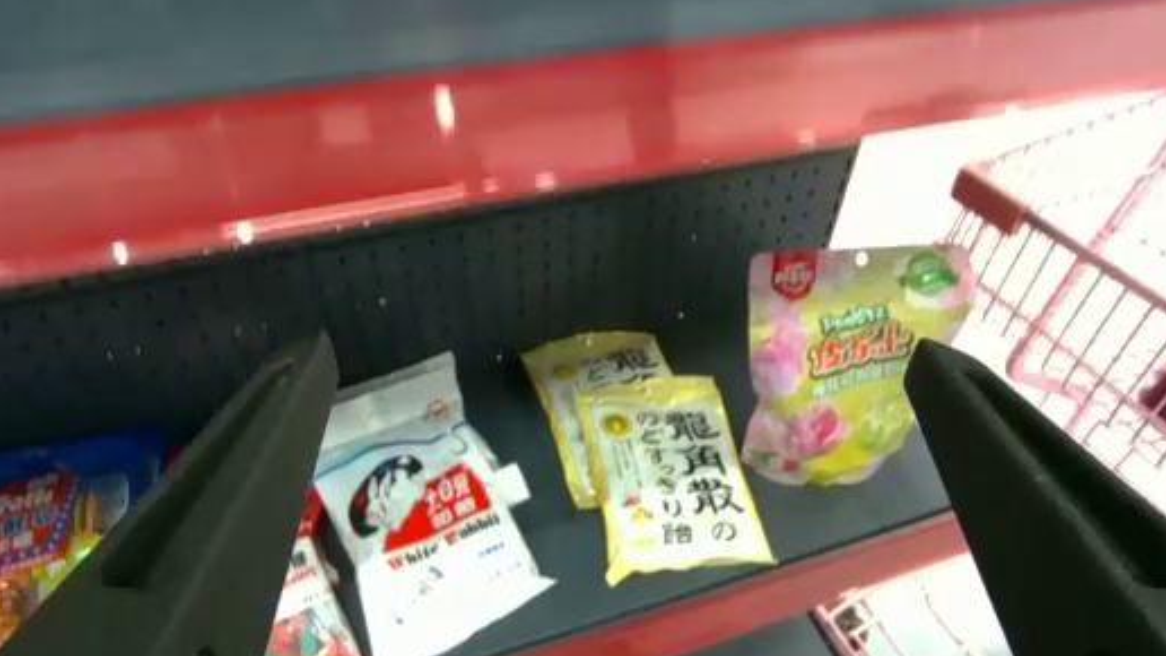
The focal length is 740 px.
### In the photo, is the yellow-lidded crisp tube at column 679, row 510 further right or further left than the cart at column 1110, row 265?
Left.

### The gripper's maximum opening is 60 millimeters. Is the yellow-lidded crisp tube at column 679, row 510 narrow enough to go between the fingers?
No.

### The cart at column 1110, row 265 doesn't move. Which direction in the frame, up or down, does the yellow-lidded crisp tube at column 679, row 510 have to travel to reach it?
Up.

